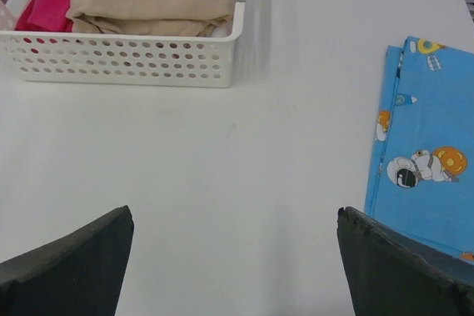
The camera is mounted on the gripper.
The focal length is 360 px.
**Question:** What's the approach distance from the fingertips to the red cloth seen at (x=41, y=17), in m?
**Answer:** 0.330 m

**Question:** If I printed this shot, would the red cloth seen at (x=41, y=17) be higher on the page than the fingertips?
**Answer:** Yes

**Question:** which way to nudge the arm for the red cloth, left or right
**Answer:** Left

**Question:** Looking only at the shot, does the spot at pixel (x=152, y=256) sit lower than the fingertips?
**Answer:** Yes

